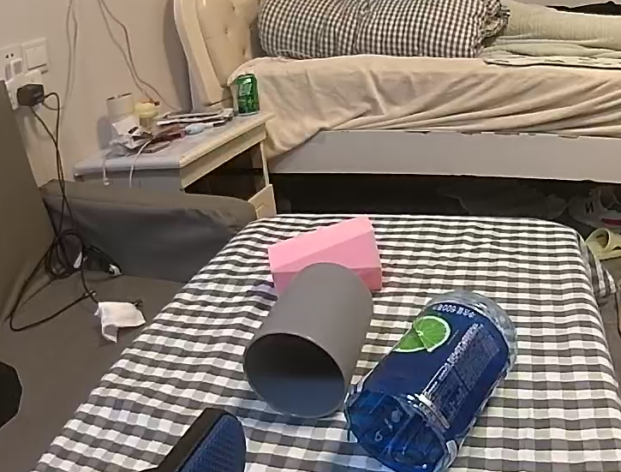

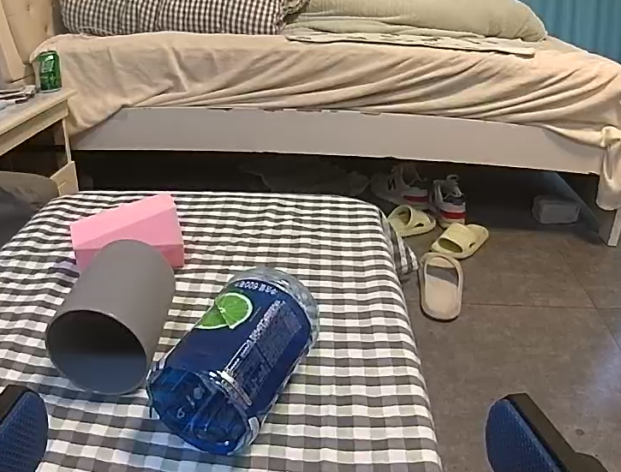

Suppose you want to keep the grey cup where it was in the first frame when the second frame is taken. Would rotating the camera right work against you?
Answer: yes
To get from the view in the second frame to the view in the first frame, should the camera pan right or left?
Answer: left
